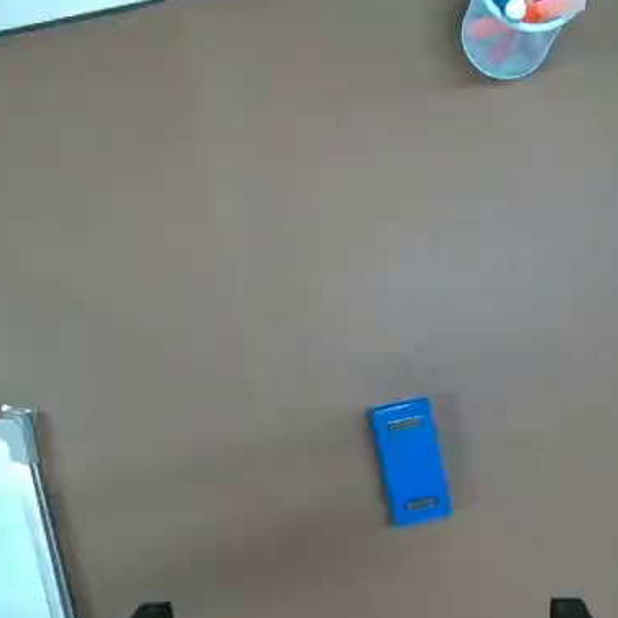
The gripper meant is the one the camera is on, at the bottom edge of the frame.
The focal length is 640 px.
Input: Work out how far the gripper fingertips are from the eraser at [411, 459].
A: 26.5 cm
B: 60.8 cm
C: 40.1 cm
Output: C
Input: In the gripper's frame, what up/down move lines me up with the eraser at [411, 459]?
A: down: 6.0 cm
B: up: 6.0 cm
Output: A
